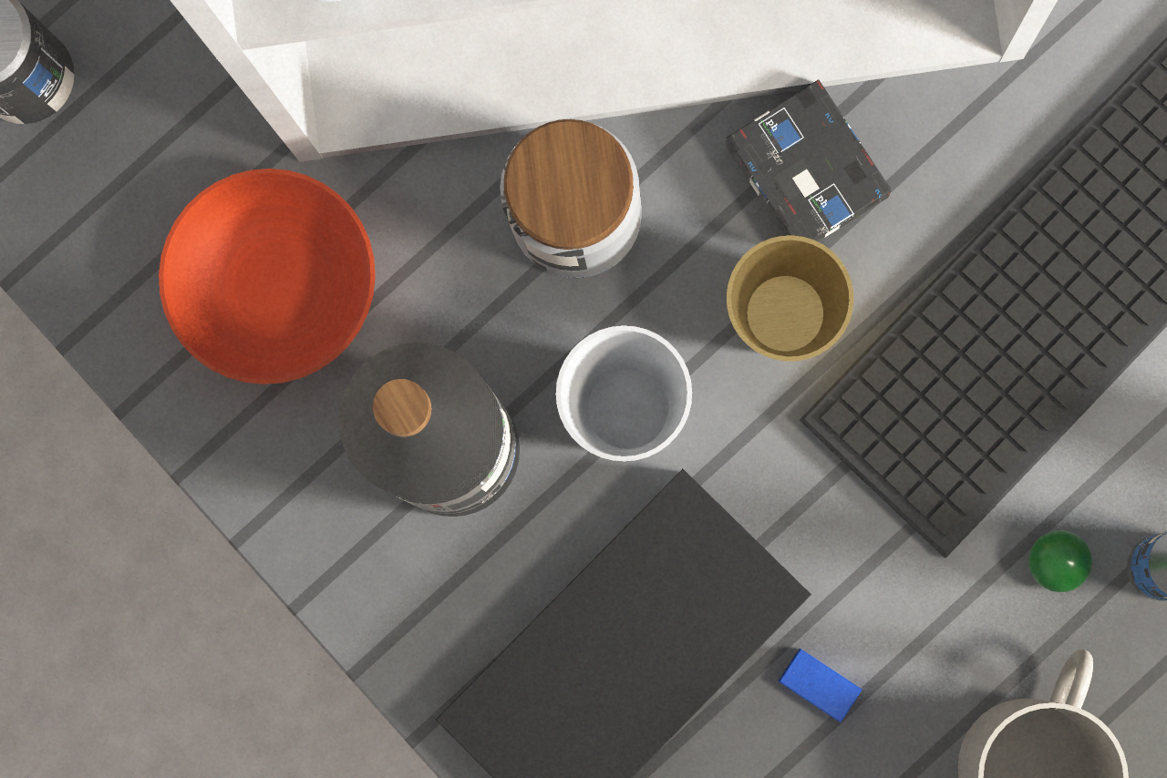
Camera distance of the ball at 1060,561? Around 1.60 meters.
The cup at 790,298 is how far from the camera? Around 1.66 meters.
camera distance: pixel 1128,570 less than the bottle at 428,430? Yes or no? No.
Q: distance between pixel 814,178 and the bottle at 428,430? Around 0.39 meters.
